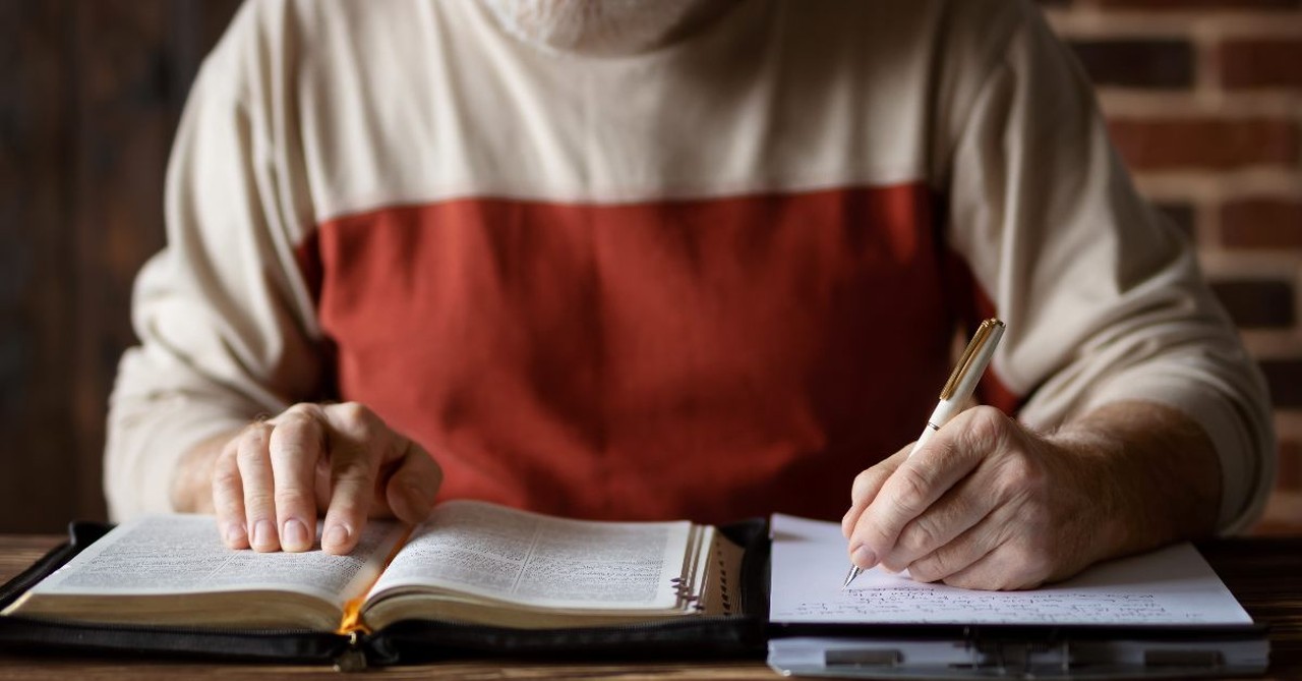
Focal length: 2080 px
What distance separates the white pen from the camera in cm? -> 88.3 cm
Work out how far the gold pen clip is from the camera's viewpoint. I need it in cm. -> 87.8 cm
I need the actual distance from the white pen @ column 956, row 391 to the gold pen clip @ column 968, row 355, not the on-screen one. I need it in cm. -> 1.7 cm
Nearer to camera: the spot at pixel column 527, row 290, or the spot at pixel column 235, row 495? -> the spot at pixel column 235, row 495
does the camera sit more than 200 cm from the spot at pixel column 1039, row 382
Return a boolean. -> false
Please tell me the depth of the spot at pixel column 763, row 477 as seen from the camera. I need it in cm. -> 116.7 cm
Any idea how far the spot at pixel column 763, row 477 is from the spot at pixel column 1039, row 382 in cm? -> 16.5 cm
